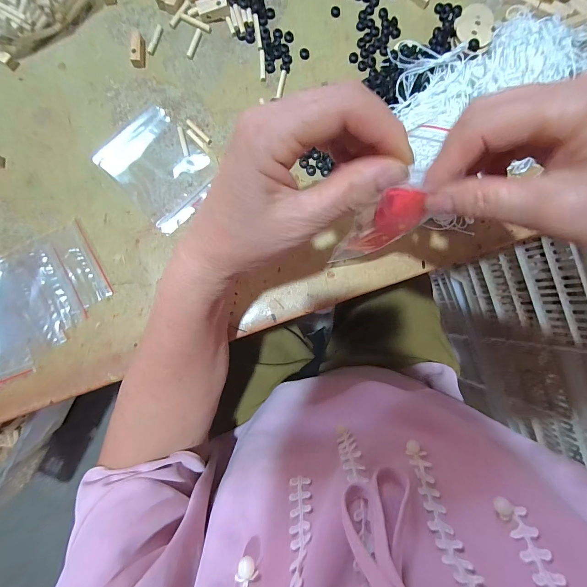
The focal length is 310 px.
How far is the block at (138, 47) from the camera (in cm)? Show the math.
Endpoints: (137, 31), (137, 68)
True size ≈ 3.7 cm
Size in pixels = 68 − 31 = 37 px
Distance from the camera = focal length × true size / size in pixels = 310 × 3.7 / 37 = 31.0 cm
